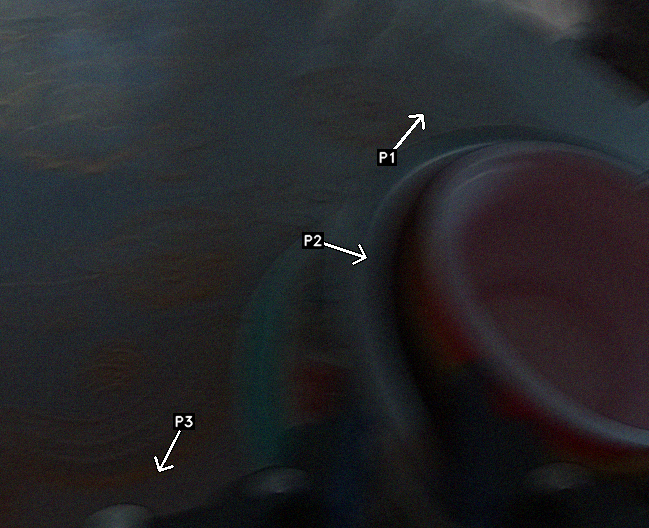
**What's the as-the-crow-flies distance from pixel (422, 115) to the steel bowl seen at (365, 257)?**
9.0 inches

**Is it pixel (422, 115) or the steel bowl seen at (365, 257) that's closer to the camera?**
The steel bowl seen at (365, 257)

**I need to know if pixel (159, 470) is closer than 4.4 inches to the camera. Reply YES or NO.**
NO

